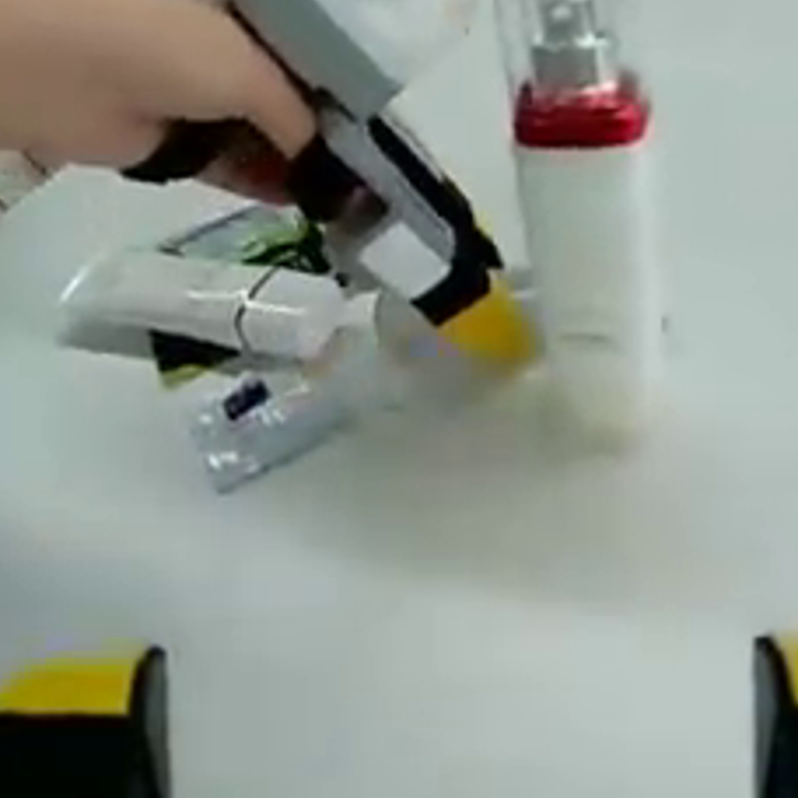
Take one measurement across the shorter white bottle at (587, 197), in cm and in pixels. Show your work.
Physical span ≈ 3.7 cm
Opposite edges: (524, 205), (653, 190)
Span in the image = √((653 - 524)² + (205 - 190)²) = 130 px
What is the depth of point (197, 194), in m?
0.515
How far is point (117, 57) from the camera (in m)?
0.182
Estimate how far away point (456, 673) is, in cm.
20.5
